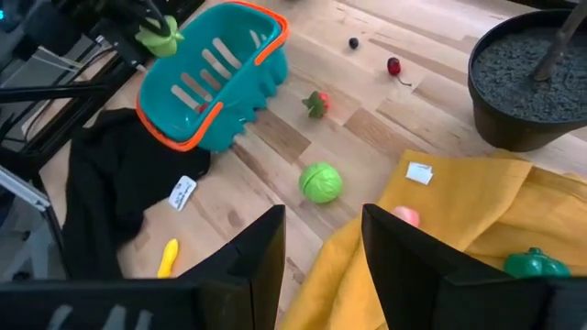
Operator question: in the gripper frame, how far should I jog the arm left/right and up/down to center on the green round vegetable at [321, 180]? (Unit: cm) 1.5 centimeters to the right and 8.4 centimeters down
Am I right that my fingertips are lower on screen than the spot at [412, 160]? Yes
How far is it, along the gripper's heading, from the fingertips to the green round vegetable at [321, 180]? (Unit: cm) About 22.9 centimeters
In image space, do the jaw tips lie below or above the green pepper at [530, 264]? Above
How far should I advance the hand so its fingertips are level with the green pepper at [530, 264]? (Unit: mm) About 114 millimeters
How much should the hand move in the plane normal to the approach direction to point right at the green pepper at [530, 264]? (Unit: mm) 189 millimeters to the right and 114 millimeters down
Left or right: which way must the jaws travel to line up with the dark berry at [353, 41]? Right
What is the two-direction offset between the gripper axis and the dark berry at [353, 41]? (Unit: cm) 7.2 centimeters to the right and 7.4 centimeters up
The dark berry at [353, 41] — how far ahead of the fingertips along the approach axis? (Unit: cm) About 40.0 centimeters
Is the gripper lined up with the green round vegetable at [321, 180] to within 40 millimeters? No
